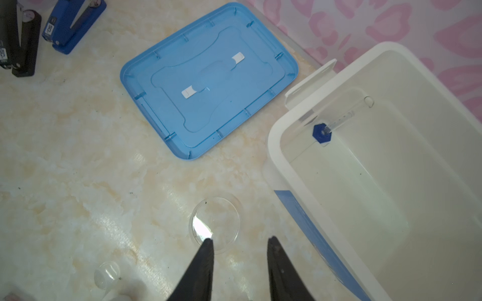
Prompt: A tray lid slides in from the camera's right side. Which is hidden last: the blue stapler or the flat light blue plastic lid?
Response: The blue stapler

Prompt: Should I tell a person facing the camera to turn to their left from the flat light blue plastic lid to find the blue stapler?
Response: No

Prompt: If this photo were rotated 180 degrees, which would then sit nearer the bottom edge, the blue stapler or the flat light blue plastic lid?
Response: The blue stapler

